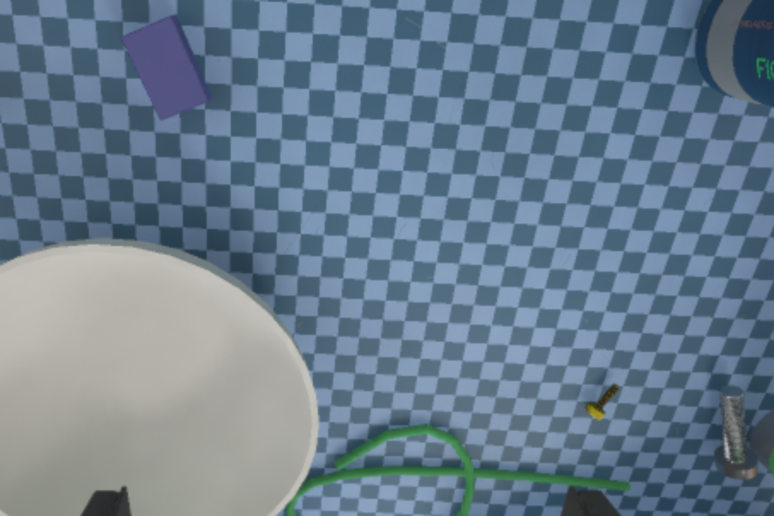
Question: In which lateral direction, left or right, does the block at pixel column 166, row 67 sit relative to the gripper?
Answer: left

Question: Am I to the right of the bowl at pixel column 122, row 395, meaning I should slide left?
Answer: Yes.

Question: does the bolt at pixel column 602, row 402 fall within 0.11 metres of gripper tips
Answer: No.

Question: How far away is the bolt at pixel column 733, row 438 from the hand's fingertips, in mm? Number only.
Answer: 289

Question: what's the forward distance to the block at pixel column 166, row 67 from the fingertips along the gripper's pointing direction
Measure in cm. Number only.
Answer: 15.4

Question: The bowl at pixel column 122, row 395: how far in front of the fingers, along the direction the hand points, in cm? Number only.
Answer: 16.2

